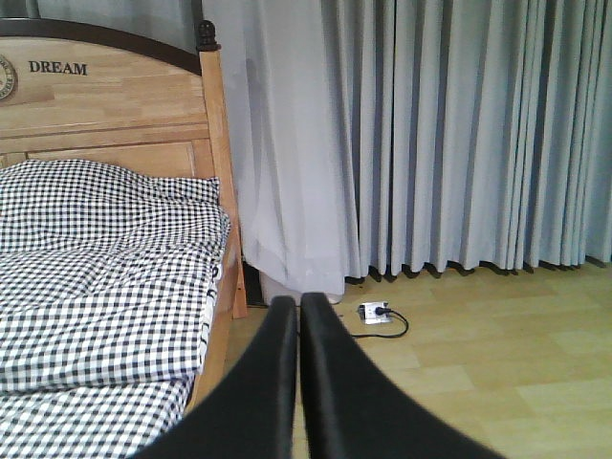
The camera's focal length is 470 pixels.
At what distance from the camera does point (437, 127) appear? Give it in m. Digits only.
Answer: 1.973
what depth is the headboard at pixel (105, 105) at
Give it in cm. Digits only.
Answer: 164.7
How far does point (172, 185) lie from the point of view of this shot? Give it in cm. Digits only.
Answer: 168.6
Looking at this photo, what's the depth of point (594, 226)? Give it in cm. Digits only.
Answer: 212.5
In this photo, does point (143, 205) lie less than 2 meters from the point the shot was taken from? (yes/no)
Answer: Yes
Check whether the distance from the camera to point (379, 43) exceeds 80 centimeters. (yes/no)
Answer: Yes
